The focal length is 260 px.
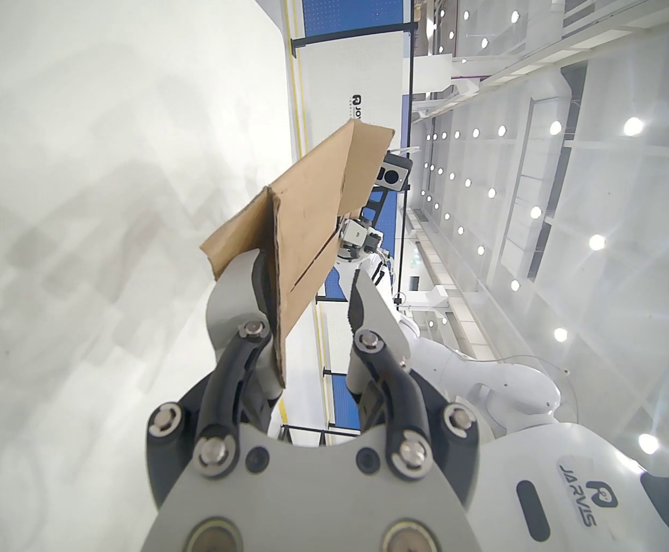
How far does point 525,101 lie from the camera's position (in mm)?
4448

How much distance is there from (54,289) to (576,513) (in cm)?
52.3

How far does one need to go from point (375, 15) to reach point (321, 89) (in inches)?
30.90

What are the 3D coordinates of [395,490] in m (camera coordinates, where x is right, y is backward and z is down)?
(0.013, -0.052, 0.044)

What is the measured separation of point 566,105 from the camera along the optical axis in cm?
378.0

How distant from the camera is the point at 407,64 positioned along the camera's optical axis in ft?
7.976

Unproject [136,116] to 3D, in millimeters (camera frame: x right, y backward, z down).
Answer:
(-155, -184, -126)

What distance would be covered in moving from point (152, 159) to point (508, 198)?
19.978ft

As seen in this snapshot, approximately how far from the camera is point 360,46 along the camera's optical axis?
2407 millimetres

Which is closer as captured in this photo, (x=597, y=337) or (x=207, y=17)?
(x=207, y=17)

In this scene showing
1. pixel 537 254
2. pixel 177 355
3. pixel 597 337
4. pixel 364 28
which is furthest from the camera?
pixel 537 254

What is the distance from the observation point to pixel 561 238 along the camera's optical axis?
4.059m

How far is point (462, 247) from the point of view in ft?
21.150

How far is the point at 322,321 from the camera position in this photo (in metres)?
3.809

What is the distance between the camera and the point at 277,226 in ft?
0.376

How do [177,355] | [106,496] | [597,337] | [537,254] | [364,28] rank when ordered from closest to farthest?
[106,496], [177,355], [364,28], [597,337], [537,254]

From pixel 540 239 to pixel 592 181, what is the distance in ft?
3.939

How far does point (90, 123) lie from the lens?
148mm

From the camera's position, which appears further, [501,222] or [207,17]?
[501,222]

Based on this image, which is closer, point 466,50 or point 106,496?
point 106,496

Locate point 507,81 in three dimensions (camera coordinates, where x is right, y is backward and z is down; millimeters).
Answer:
(3188, -4688, -3578)

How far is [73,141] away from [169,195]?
89 mm

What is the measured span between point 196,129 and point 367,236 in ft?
0.719
